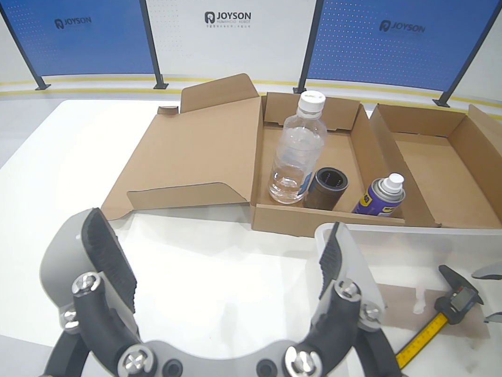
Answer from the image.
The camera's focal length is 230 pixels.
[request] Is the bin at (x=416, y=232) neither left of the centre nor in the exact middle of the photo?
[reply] yes
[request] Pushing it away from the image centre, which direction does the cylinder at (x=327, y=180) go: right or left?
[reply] right
